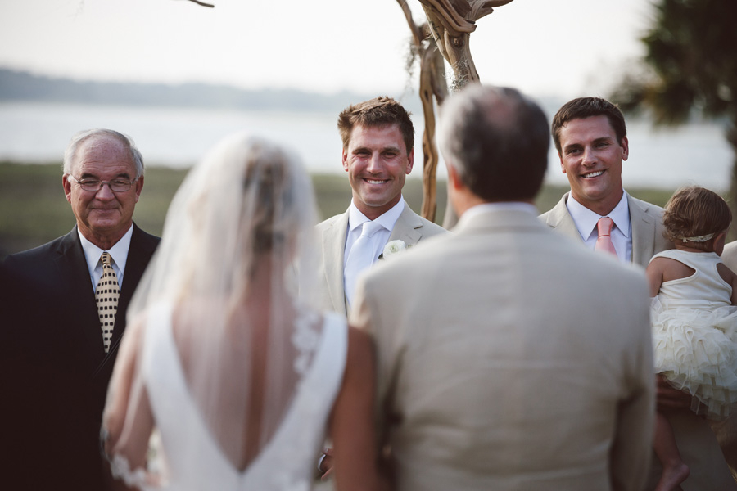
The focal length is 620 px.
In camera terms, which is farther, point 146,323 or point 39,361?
point 39,361

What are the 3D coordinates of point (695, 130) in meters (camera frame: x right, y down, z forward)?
(7.71, -2.71, 14.55)

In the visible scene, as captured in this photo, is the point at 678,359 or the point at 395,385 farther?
the point at 678,359

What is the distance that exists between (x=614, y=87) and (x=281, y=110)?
102 ft

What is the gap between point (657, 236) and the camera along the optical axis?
3799 mm

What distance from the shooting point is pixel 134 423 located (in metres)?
1.77

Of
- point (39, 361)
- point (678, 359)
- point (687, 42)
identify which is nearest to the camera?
point (39, 361)

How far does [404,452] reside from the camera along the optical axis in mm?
1912

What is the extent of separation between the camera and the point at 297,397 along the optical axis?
1.75 metres

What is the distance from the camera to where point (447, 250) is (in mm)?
1861

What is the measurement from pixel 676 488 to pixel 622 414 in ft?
6.73

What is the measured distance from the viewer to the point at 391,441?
6.52 ft

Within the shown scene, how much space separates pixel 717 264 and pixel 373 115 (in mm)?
2222

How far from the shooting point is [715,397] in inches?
134

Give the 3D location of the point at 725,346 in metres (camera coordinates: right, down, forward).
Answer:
(1.94, 0.55, 3.36)

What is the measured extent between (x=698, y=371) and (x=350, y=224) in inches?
84.5

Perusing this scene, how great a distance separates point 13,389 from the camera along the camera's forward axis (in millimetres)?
2488

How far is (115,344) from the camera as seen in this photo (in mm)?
3355

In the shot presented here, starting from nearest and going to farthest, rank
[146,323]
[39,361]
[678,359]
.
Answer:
[146,323] < [39,361] < [678,359]

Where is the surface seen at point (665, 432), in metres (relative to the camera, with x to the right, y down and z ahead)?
(1.67, 1.05, 3.47)

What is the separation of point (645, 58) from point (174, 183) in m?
34.0

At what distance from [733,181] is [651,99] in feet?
8.09

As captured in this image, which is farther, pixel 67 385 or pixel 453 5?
pixel 453 5
